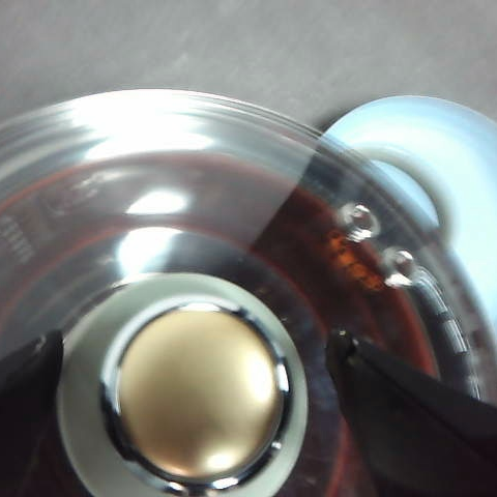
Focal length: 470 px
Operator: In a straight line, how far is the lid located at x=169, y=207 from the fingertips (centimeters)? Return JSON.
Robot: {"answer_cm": 9.7}
